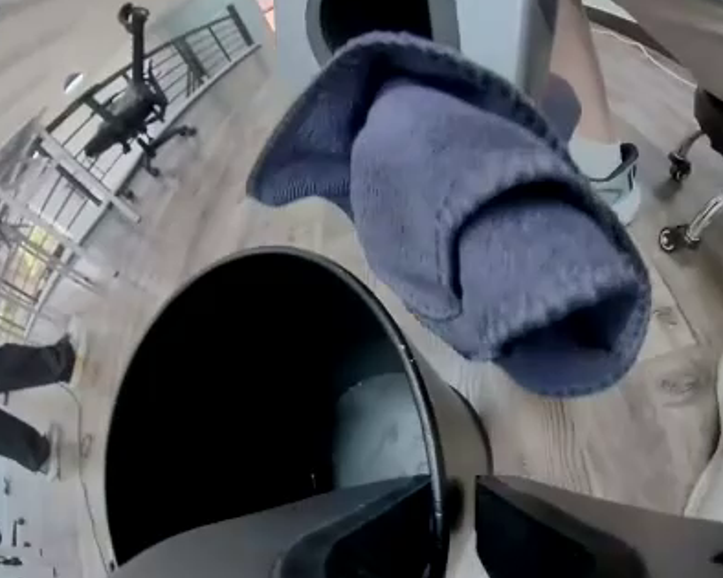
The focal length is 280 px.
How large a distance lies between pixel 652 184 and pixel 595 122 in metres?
0.217

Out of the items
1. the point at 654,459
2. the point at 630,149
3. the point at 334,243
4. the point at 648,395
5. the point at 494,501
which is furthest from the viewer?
the point at 334,243

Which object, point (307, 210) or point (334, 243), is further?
point (307, 210)

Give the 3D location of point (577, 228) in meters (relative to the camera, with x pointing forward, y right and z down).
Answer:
(0.057, 0.053, -0.018)

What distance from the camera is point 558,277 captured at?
5.6 centimetres

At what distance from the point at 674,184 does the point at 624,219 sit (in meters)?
0.183

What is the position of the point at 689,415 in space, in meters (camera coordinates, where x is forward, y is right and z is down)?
(0.142, 0.349, 0.127)

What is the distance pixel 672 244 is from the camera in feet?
0.751

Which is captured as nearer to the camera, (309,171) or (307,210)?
(309,171)

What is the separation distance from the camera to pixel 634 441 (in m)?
0.167

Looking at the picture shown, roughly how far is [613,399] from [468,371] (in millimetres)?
176

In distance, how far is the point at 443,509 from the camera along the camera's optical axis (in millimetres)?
56

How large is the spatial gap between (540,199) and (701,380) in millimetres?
367

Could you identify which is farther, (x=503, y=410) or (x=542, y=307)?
(x=503, y=410)

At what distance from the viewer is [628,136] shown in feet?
1.245

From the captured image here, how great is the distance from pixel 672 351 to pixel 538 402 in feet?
0.617

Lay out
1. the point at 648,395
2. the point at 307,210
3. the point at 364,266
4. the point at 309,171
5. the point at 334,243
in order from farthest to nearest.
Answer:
the point at 307,210 > the point at 334,243 > the point at 364,266 > the point at 648,395 > the point at 309,171

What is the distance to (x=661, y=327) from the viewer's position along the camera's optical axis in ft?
0.675

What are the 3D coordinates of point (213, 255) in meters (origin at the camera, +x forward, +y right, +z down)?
(0.724, -0.376, -0.090)

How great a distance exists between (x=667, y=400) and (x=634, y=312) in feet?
0.963

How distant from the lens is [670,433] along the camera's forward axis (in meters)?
0.146

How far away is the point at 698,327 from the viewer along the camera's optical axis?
17.8cm

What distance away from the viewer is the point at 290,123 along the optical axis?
9.5 centimetres
